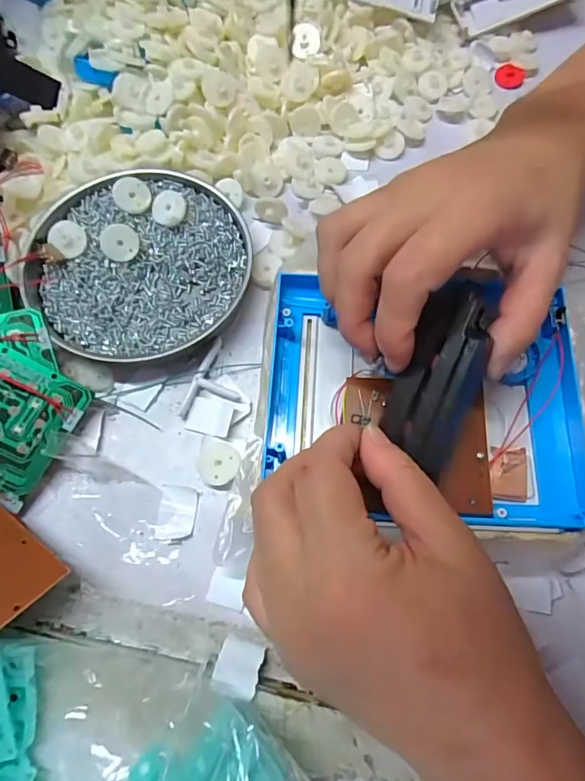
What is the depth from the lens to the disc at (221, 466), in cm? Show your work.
Edge pixels: (216, 438), (216, 489)
Actual size across the line of sight: about 2.9 cm
Apparent size = 489 - 438 = 51 px
Focal length: about 470 px
Depth = focal length * actual size / apparent size = 470 * 2.9 / 51 = 26.7 cm
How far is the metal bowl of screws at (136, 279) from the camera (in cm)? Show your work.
Edge pixels: (22, 266), (252, 266)
Actual size across the line of sight: about 14.8 cm
Apparent size = 252 - 22 = 230 px
Depth = focal length * actual size / apparent size = 470 * 14.8 / 230 = 30.2 cm
